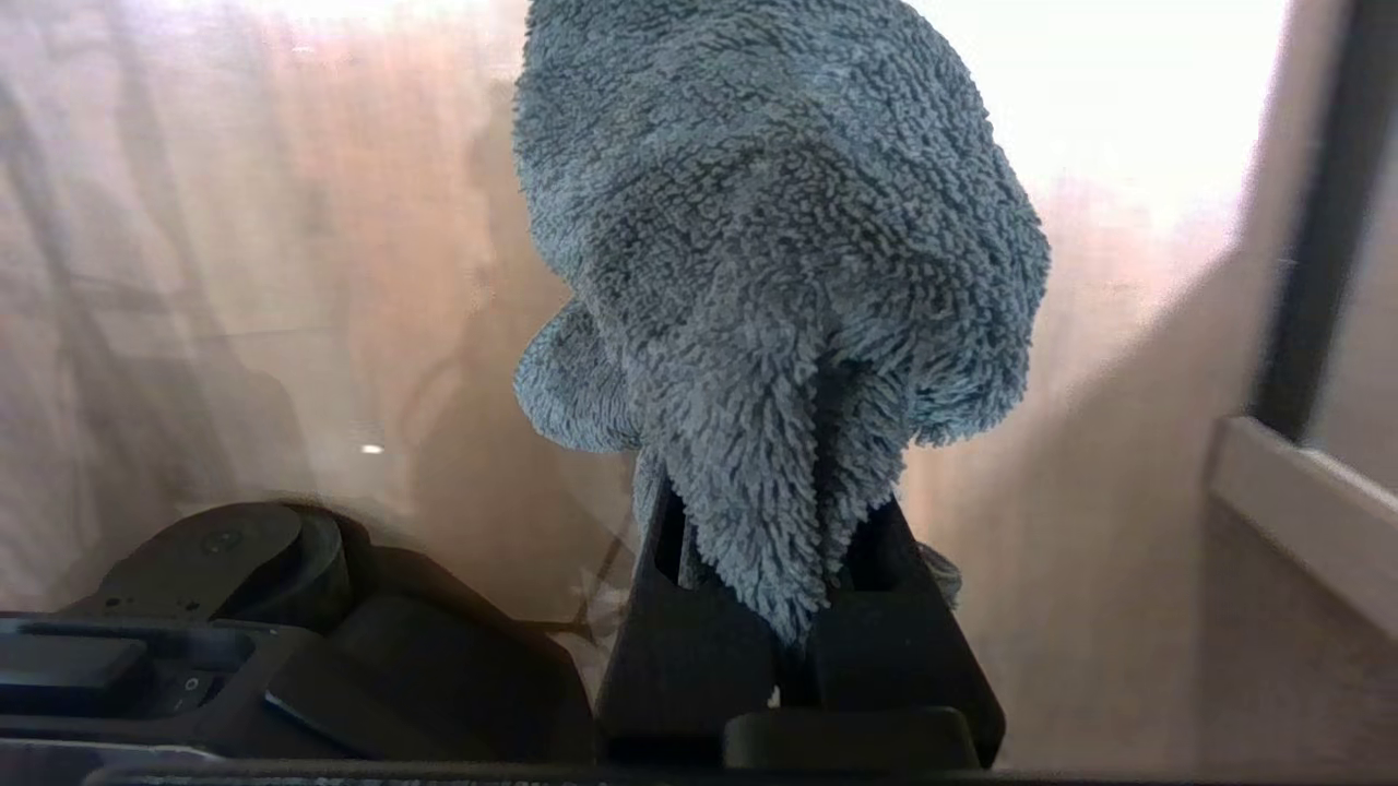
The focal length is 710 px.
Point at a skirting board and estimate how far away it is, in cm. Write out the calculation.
Position in the image: (1307, 500)
Edges: (1291, 554), (1356, 472)
Apparent size = sqrt((1356 - 1291)^2 + (554 - 472)^2) = 105 px
True size: about 6.2 cm
Depth = focal length * true size / apparent size = 710 * 6.2 / 105 = 41.9 cm
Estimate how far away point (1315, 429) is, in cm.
42.8
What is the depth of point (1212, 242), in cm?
45.1
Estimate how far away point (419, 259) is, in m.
0.46
